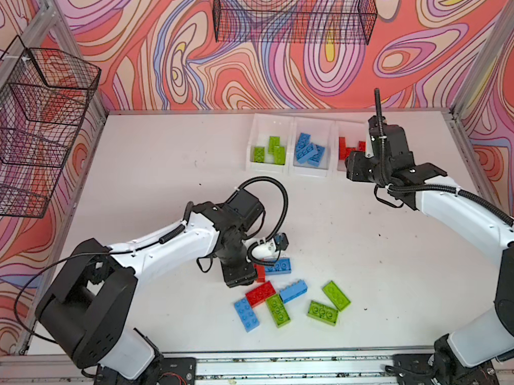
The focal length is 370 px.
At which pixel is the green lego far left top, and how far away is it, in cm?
(276, 149), 111.8 cm
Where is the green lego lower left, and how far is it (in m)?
(279, 153), 1.112 m
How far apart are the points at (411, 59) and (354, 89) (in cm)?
19.5
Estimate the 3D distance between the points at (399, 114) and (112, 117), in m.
0.967
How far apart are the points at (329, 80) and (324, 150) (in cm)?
24.5
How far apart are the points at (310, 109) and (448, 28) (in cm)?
47.8
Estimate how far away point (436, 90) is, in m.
1.242
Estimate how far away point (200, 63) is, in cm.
114.4
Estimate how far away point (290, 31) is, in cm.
107.9
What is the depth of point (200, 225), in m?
0.594
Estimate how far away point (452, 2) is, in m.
1.011
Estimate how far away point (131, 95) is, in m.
1.235
